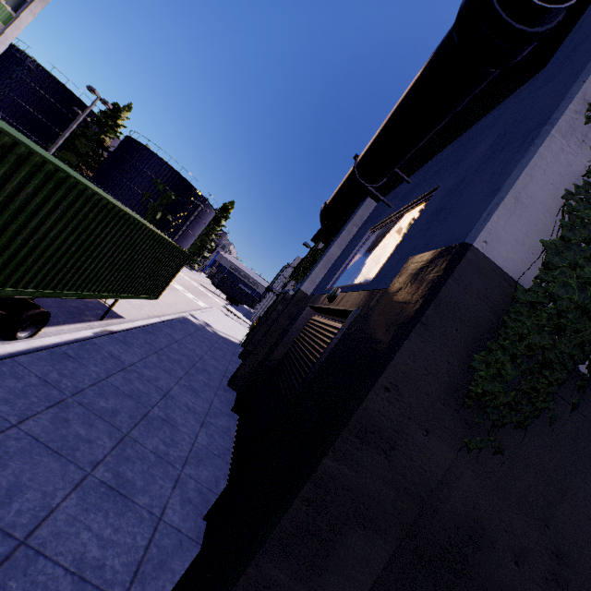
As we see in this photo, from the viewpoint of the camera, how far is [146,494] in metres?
4.69

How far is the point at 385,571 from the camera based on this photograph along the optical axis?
2.82m

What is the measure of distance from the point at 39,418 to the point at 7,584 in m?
2.39

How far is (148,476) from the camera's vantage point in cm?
503

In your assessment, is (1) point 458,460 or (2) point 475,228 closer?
(2) point 475,228

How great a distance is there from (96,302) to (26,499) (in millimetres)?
9289

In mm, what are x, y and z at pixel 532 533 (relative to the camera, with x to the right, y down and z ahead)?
(2419, 2428, 3018)

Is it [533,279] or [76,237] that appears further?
[76,237]

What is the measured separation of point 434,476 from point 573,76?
382cm

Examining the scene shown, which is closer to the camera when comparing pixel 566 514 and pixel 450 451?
pixel 450 451

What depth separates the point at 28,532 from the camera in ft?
10.6

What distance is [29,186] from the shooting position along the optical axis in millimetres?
4168

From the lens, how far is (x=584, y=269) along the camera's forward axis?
2.32 meters

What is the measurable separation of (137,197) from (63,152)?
41.2ft

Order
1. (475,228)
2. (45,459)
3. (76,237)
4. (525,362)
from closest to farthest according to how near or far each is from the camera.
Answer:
(525,362)
(475,228)
(45,459)
(76,237)

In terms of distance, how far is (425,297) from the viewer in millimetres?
2428

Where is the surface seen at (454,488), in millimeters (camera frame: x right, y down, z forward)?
(1574, 1912, 2920)

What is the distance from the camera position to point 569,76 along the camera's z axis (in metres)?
2.84

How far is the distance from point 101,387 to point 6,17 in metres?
38.8

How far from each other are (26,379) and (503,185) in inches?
291

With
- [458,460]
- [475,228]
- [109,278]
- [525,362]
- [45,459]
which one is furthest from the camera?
[109,278]

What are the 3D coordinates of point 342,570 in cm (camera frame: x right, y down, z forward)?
(36, 210, 226)

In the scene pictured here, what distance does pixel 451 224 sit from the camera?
2.95 m
